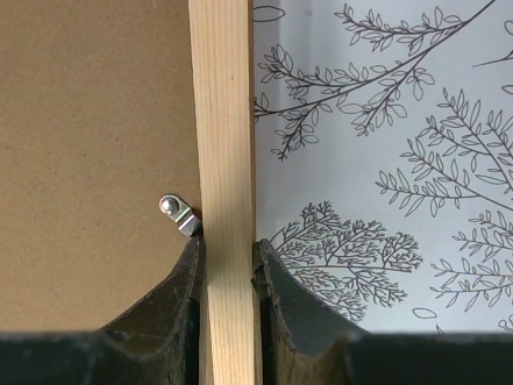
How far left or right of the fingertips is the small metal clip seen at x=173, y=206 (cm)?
left: 2 cm
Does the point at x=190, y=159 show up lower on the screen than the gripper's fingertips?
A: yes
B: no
B
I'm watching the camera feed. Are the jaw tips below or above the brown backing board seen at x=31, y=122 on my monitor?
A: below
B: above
A
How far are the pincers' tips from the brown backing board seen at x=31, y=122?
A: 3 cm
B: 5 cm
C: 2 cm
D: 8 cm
D
